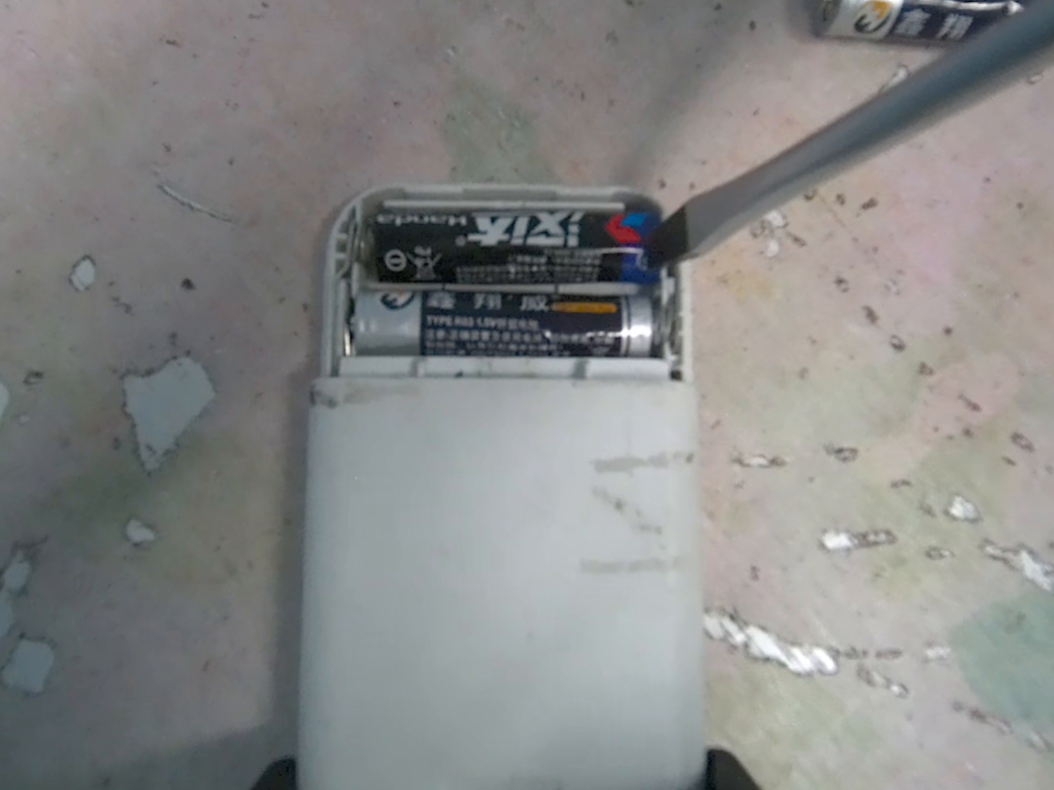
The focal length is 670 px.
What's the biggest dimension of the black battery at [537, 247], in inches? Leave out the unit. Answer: 1.5
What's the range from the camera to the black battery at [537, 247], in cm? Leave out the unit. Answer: 9.5
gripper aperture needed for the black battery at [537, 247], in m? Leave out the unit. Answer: 0.010
